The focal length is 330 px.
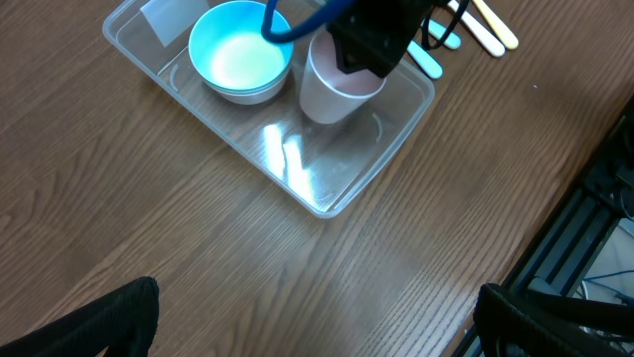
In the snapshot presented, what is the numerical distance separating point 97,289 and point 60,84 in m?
0.270

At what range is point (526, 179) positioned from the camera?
0.416m

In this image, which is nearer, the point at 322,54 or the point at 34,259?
the point at 322,54

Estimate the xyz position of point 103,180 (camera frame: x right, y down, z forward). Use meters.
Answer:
(-0.260, 0.002, 0.393)

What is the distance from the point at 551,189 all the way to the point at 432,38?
258 millimetres

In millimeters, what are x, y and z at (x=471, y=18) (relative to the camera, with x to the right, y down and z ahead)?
(222, -230, 463)

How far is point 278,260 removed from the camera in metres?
0.379

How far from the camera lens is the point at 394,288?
1.237ft

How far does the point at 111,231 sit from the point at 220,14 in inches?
11.38

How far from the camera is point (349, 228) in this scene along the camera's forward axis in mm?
392

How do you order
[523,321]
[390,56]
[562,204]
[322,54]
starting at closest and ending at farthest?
[523,321], [390,56], [322,54], [562,204]

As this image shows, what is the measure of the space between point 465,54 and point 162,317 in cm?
51.5

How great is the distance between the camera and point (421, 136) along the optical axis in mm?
424

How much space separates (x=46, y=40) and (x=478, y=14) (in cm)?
60.9

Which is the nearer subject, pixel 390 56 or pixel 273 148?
pixel 390 56

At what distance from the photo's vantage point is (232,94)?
1.222ft

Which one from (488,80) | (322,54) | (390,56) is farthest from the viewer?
(488,80)

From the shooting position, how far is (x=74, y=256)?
1.216ft

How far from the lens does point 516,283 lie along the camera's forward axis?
14.62 inches

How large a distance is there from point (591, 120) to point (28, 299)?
2.404ft

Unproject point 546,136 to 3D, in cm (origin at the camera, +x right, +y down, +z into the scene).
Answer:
(30.8, -5.6, 43.1)

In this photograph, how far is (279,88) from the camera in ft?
1.319

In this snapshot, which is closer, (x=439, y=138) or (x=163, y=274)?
(x=163, y=274)
